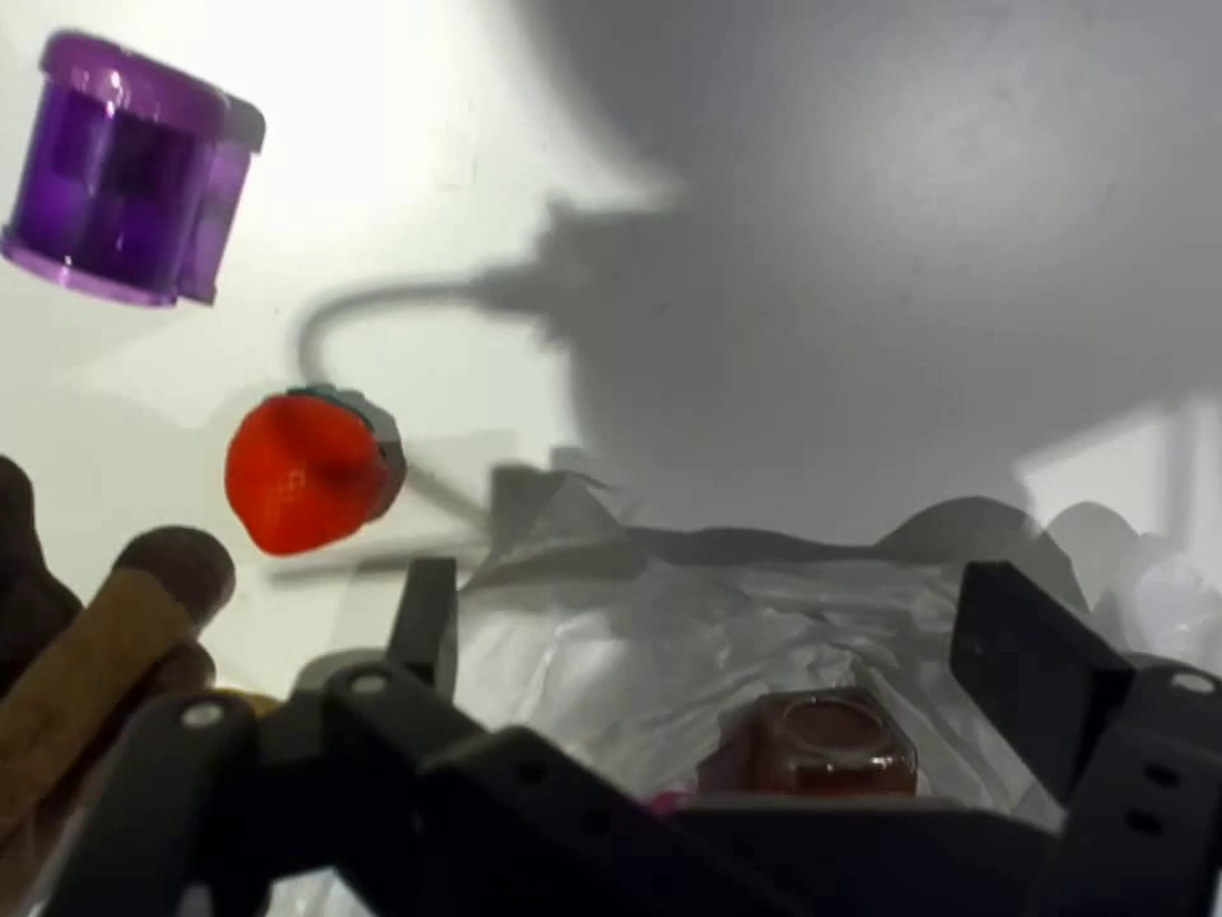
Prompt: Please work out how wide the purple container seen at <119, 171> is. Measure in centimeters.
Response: Around 5.7 cm across.

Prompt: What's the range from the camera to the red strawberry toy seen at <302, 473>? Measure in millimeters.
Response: Maybe 261 mm.

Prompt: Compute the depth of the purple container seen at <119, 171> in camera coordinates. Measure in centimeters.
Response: Estimated at 23.5 cm.

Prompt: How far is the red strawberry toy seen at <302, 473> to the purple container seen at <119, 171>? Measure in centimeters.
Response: Straight line: 9.0 cm.

